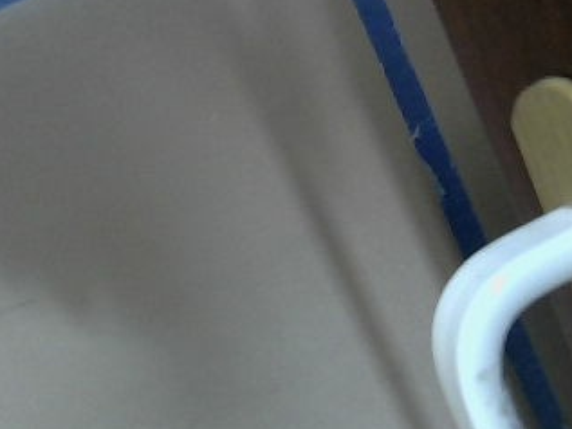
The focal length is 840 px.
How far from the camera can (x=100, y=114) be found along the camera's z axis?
0.848 ft

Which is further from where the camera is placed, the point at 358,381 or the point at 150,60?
the point at 358,381

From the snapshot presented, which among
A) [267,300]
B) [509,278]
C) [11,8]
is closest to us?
[509,278]

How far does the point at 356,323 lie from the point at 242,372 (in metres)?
0.042

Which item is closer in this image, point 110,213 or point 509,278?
point 509,278

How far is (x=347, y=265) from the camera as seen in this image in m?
0.280

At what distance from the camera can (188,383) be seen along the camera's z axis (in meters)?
0.271

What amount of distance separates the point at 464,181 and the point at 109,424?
0.143 m

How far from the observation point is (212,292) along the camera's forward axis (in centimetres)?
27.1

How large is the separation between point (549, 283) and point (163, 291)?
14.2 centimetres

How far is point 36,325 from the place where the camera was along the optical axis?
0.259 meters

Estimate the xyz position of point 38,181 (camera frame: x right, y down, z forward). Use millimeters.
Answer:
(-76, -10, 256)

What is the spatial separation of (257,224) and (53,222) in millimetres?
64

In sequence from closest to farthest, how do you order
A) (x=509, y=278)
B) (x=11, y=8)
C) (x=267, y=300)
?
(x=509, y=278), (x=11, y=8), (x=267, y=300)

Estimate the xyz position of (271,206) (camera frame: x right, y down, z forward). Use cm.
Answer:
(-0.5, -0.3, 27.3)

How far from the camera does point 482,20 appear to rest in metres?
0.174

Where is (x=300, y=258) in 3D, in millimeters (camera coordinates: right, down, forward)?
(5, 15, 276)

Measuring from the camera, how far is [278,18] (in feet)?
0.880

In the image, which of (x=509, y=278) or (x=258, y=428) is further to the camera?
(x=258, y=428)

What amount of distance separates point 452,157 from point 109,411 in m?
0.141

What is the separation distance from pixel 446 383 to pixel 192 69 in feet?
0.466

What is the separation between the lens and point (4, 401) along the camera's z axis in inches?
10.19

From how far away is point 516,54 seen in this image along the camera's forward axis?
16.6cm
